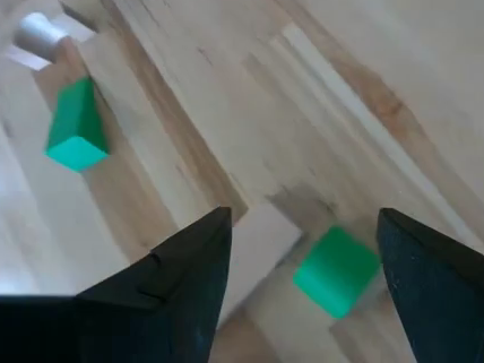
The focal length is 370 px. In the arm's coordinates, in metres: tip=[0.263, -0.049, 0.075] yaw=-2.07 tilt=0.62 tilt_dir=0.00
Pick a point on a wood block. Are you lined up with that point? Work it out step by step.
Wood block: at (265, 238)
Where the gripper would land if it went straight down: (353, 228)
Offset right in the picture ≈ -0.046 m
Offset up in the picture ≈ -0.006 m
Picture right, in the arm's axes = (cos(yaw), sin(yaw)) = (cos(-2.07), sin(-2.07)) = (-0.479, -0.878)
Picture up, in the arm's axes = (-sin(yaw), cos(yaw)) = (0.878, -0.479)
Move = offset right * picture right + offset up * picture up = -0.046 * (-0.479, -0.878) + (-0.006) * (0.878, -0.479) = (0.017, 0.043) m
New position = tip + move = (0.263, -0.049) + (0.017, 0.043) = (0.280, -0.006) m
Distance to move = sqrt(0.017^2 + 0.043^2) = 0.046 m
Lined up (within 0.02 m)? 0.046 >= 0.02, so no
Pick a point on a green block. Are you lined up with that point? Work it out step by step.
Green block: at (337, 270)
Where the gripper would land if it went straight down: (353, 228)
Offset right in the picture ≈ -0.006 m
Offset up in the picture ≈ -0.020 m
Picture right, in the arm's axes = (cos(yaw), sin(yaw)) = (cos(-2.07), sin(-2.07)) = (-0.479, -0.878)
Picture up, in the arm's axes = (-sin(yaw), cos(yaw)) = (0.878, -0.479)
Move = offset right * picture right + offset up * picture up = -0.006 * (-0.479, -0.878) + (-0.020) * (0.878, -0.479) = (-0.015, 0.015) m
New position = tip + move = (0.263, -0.049) + (-0.015, 0.015) = (0.248, -0.034) m
Distance to move = sqrt((-0.015)^2 + 0.015^2) = 0.021 m
Lined up (within 0.02 m)? 0.021 >= 0.02, so no
